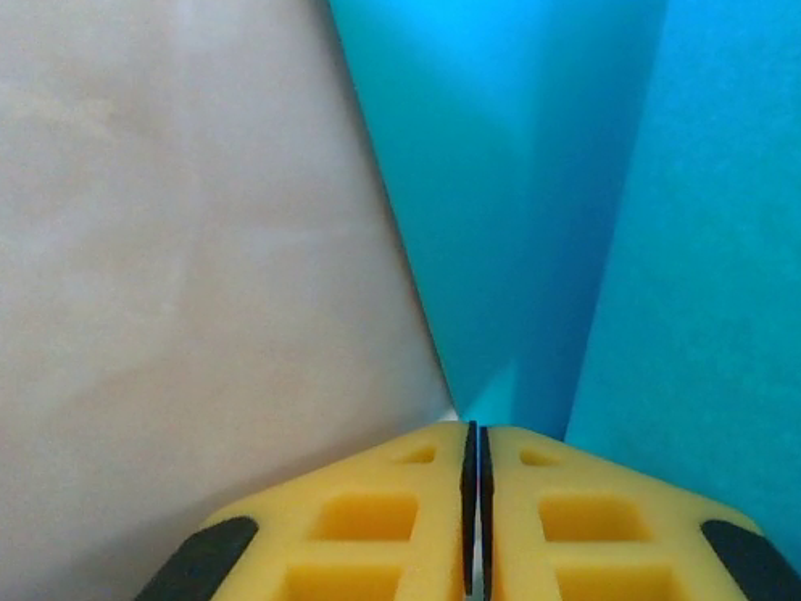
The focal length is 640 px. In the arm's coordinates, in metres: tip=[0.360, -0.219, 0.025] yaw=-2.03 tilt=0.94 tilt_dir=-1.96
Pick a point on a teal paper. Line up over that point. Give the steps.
Teal paper: pixel (795, 355)
Going straight down, the gripper lands at: (430, 427)
Error right in the picture ~ 0.001 m
Error up in the picture ~ 0.033 m
Picture right, in the arm's axes = (cos(yaw), sin(yaw)) = (cos(-2.03), sin(-2.03)) = (-0.443, -0.896)
Picture up, in the arm's axes = (-sin(yaw), cos(yaw)) = (0.896, -0.443)
Move = error right * picture right + error up * picture up = 0.001 * (-0.443, -0.896) + 0.033 * (0.896, -0.443) = (0.029, -0.016) m
Goal = tip + move = (0.360, -0.219) + (0.029, -0.016) = (0.389, -0.235) m
Length of the move = sqrt(0.029**2 + (-0.016)**2) = 0.033 m
Lined up before the move (within 0.02 m)? 0.033 >= 0.02, so no
